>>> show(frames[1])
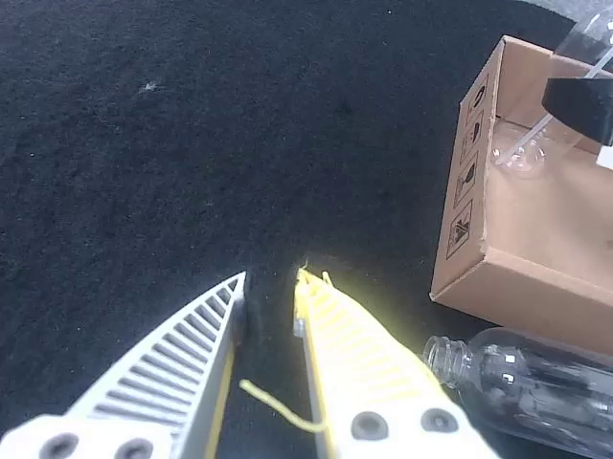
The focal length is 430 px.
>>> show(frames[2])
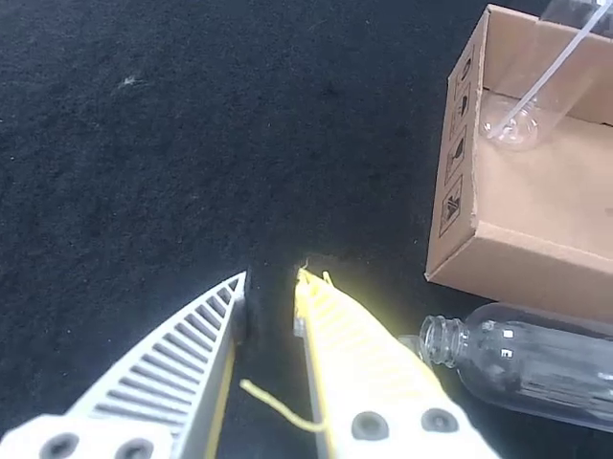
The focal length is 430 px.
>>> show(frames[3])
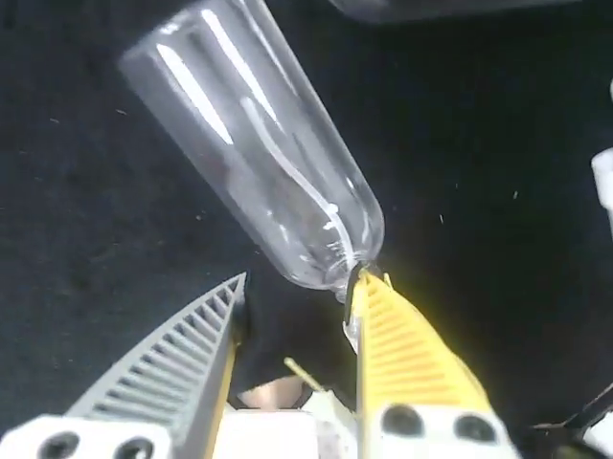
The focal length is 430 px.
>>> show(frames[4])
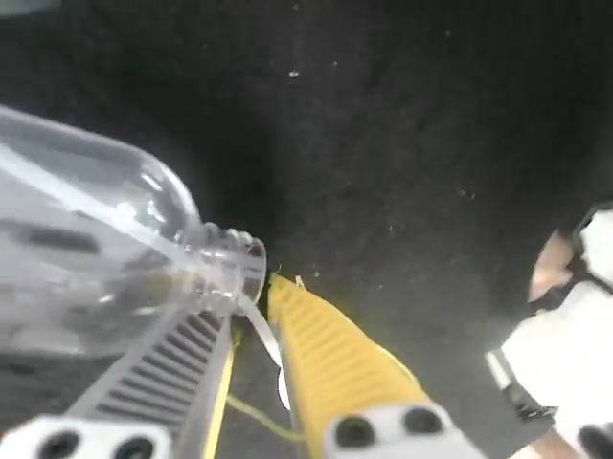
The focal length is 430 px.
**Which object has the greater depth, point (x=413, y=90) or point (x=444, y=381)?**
point (x=444, y=381)

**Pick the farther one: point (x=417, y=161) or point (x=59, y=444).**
point (x=417, y=161)

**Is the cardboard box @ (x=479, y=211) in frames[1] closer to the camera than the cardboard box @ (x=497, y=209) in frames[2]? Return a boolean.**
true

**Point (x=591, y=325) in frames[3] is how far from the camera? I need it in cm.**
20.0 centimeters

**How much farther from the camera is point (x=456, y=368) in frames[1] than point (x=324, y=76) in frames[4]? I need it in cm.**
5.8 centimeters

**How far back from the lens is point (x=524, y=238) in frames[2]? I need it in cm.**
16.5 centimeters

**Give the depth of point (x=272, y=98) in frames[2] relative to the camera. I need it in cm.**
26.5 centimeters

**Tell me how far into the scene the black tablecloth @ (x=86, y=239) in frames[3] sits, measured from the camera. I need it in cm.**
17.9 centimeters

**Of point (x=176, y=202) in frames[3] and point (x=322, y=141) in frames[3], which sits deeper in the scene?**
point (x=176, y=202) in frames[3]

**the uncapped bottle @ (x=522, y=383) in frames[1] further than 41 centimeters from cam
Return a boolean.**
false

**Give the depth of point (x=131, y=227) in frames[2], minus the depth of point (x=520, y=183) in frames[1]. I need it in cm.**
-5.2 centimeters

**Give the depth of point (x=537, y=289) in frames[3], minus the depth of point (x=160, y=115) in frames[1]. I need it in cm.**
-6.4 centimeters

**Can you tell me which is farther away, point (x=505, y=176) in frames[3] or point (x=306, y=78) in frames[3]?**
point (x=505, y=176) in frames[3]

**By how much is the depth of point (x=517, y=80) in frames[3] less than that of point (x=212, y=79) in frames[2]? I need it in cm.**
11.7 centimeters

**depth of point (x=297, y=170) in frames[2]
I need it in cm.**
23.9 centimeters

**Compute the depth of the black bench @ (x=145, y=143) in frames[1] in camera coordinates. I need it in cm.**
24.3 centimeters

